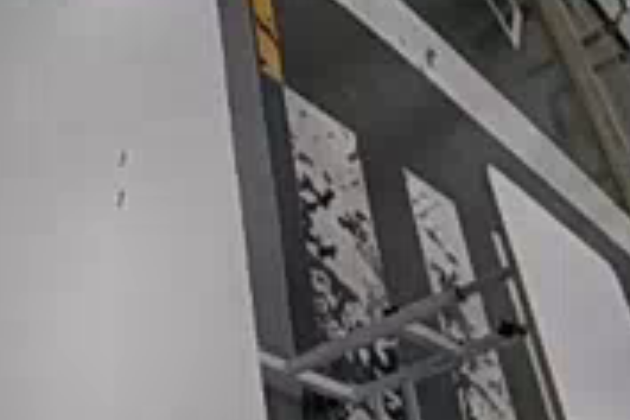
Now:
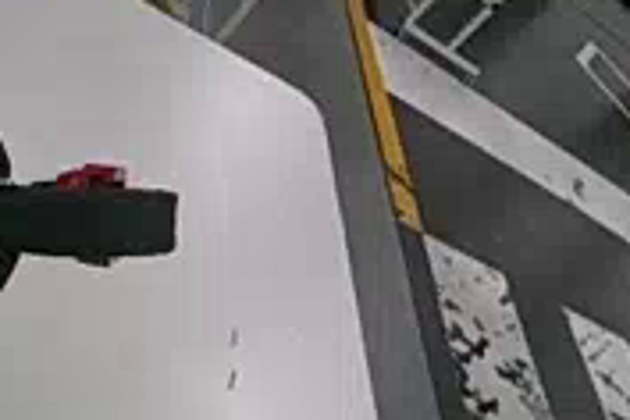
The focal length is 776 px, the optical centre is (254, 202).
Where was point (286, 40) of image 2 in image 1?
out of view
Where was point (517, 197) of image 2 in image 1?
[375, 61]
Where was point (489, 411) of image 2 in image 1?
[328, 255]
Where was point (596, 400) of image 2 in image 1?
[420, 251]
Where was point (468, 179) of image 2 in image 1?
[331, 38]
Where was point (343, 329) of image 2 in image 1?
[220, 162]
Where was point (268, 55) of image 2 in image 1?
out of view
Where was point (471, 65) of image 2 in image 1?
out of view
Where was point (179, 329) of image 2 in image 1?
[74, 148]
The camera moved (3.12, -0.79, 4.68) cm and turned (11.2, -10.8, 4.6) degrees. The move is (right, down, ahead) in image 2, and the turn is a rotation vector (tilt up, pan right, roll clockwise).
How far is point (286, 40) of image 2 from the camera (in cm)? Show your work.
In image 1: out of view, so can't triangulate
Depth by eye ≈ 286.1 cm
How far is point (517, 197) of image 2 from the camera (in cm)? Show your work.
In image 1: (375, 61)
Lens distortion: small
Corrected for the turn = (375, 61) rotated by (-11.2, 10.8, -4.6) degrees = (522, 196)
Shift in x = 522 - 517 = 5 px, too small to triangulate
Depth by eye ≈ 324.2 cm
